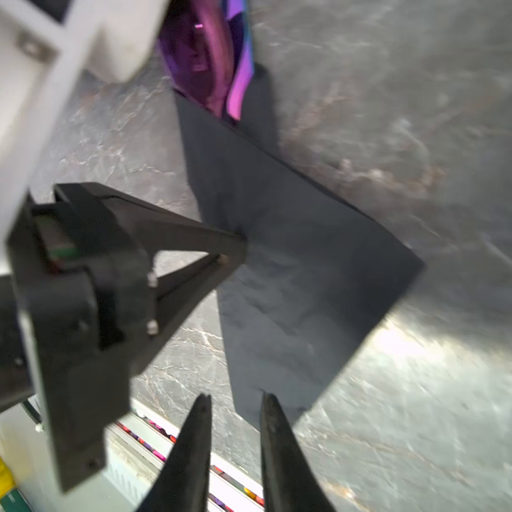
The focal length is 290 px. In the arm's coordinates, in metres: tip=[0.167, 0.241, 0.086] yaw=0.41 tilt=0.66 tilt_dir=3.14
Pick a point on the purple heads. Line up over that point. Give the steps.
Purple heads: at (211, 58)
Going straight down, the gripper lands at: (307, 326)
Offset right in the picture ≈ -0.054 m
Offset up in the picture ≈ 0.125 m
Picture right, in the arm's axes = (cos(yaw), sin(yaw)) = (cos(0.41), sin(0.41)) = (0.917, 0.399)
Picture up, in the arm's axes = (-sin(yaw), cos(yaw)) = (-0.399, 0.917)
Move = offset right × picture right + offset up × picture up = -0.054 × (0.917, 0.399) + 0.125 × (-0.399, 0.917) = (-0.099, 0.093) m
New position = tip + move = (0.167, 0.241) + (-0.099, 0.093) = (0.068, 0.334) m
Length of the move = √((-0.099)² + 0.093²) = 0.136 m
Lined up before the move (within 0.02 m)? 0.136 ≥ 0.02, so no
